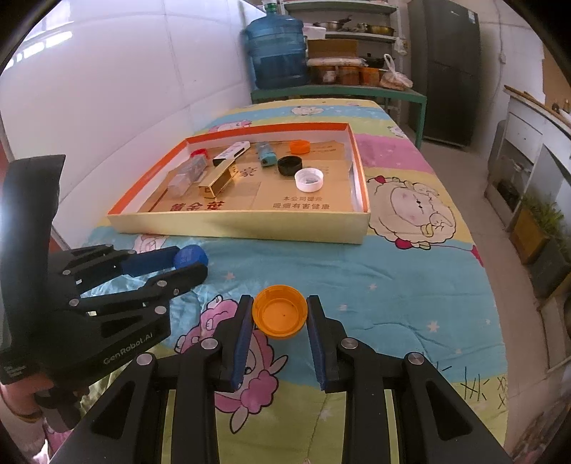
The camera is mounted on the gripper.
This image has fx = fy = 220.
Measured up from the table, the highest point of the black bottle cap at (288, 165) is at 0.019 m.
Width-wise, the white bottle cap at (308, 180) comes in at 0.030 m.
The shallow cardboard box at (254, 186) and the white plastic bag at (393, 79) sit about 0.953 m from each other.
